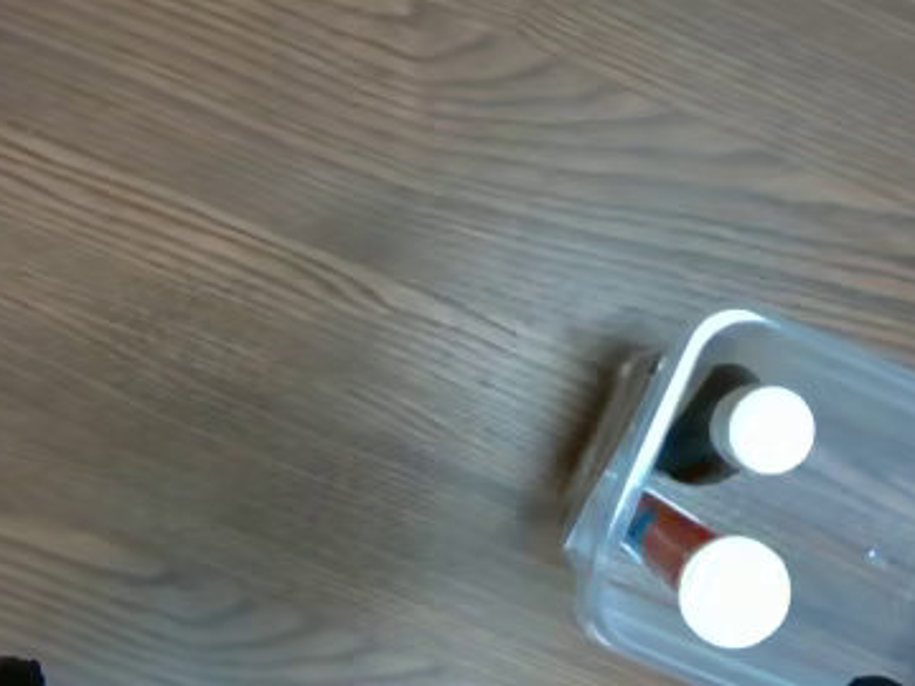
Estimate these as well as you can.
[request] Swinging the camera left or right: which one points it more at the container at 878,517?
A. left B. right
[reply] B
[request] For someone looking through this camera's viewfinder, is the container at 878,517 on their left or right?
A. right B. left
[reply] A
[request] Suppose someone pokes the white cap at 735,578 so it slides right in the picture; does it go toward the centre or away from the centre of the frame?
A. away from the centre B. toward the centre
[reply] A
